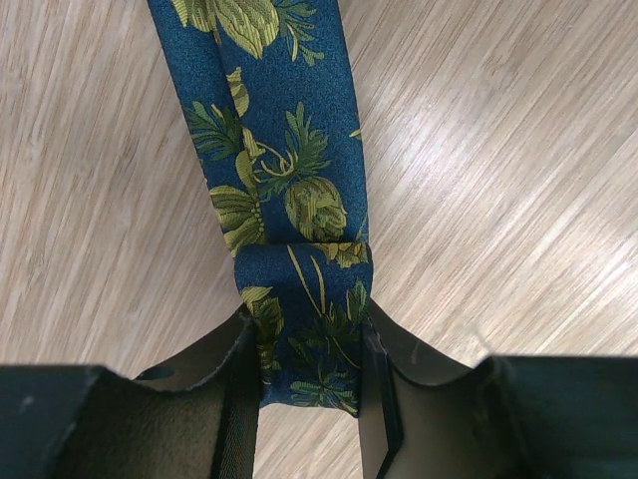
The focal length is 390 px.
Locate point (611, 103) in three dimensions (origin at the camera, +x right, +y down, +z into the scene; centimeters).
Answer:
(9.4, -4.5, 12.5)

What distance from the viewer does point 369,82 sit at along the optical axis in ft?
0.40

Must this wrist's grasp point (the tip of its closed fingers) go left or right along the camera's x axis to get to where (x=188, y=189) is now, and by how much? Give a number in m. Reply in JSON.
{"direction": "left", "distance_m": 0.042}

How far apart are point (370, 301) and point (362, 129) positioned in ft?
0.18

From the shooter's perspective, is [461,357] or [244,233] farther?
[461,357]

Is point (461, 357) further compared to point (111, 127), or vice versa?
point (461, 357)

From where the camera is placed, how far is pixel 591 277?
152 mm

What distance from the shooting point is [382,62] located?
119 mm

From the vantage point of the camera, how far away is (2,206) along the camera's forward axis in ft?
0.45

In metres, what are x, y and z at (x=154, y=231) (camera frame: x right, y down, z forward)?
(-0.060, -0.004, 0.141)

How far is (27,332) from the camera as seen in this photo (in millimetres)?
160

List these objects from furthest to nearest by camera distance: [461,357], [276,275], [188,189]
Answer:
[461,357]
[188,189]
[276,275]

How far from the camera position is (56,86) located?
0.12 metres

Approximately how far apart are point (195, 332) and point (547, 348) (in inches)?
5.88

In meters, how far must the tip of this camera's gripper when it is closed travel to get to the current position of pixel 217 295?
0.04

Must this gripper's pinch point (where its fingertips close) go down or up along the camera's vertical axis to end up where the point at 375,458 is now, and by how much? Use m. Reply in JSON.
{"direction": "down", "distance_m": 0.021}

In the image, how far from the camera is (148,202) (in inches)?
5.39

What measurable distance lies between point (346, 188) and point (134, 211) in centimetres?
7.6

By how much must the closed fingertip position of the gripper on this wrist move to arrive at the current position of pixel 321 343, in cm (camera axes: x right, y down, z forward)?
(0.4, 1.3, -3.1)

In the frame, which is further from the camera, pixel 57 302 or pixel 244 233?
pixel 57 302

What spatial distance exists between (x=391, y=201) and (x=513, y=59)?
5.7 centimetres

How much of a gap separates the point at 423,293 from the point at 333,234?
51 mm

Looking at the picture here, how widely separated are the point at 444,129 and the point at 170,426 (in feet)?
0.38

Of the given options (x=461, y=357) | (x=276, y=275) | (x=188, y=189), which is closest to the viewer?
(x=276, y=275)

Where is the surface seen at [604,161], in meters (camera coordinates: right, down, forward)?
(0.098, -0.028, 0.133)

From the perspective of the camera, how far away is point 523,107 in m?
0.12

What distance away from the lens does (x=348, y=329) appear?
4.32 inches
